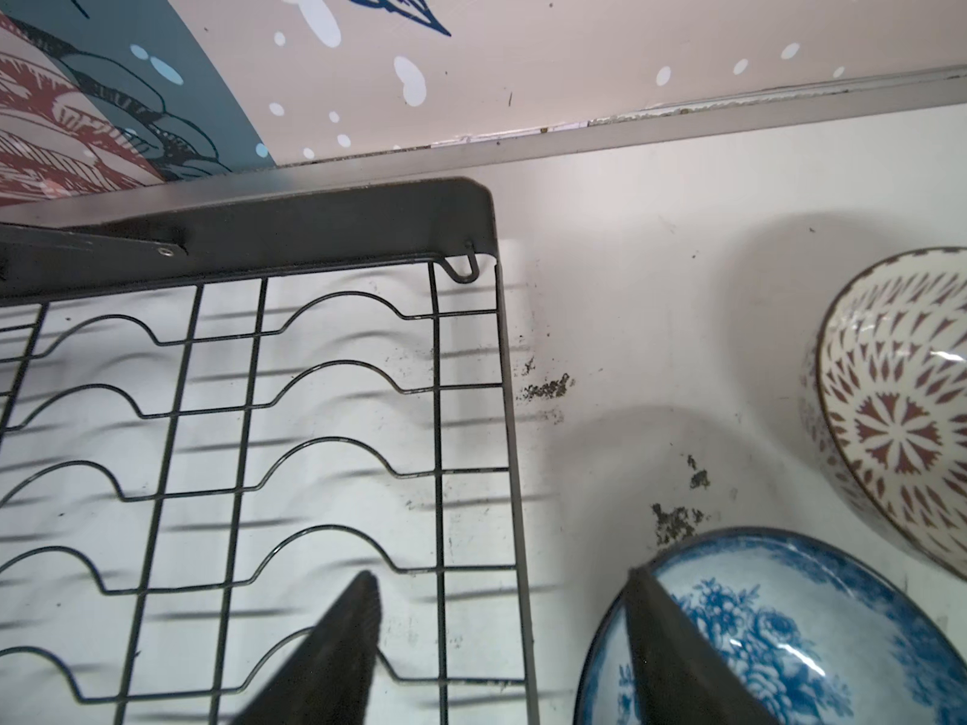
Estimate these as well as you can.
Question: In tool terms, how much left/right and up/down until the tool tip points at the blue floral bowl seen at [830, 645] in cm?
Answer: Right: 11.9 centimeters, then down: 6.5 centimeters

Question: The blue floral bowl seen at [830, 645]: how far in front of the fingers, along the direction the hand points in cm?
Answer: About 2.4 centimeters

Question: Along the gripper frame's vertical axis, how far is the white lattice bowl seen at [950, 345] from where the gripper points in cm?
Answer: Up: 1.4 centimeters

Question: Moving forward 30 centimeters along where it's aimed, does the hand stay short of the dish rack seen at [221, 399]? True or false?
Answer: False

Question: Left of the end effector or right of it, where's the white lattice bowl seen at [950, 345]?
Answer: Right

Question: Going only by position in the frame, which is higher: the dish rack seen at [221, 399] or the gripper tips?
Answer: The dish rack seen at [221, 399]

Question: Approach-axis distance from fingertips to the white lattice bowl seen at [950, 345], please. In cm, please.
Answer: About 9.2 centimeters

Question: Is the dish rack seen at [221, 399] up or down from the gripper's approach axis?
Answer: Down

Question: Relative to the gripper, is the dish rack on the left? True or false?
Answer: True

